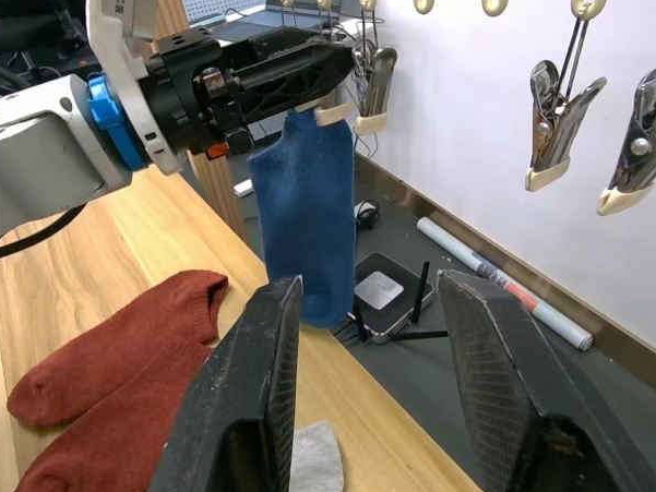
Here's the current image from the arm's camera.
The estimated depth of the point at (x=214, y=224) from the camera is 0.47 m.
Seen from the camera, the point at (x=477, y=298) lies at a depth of 0.08 m.
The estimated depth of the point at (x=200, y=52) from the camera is 0.20 m.
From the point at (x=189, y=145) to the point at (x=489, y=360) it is 0.19 m.
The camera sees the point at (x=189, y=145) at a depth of 0.22 m.
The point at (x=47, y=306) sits 0.41 m from the camera.
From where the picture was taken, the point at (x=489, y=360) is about 0.07 m away.
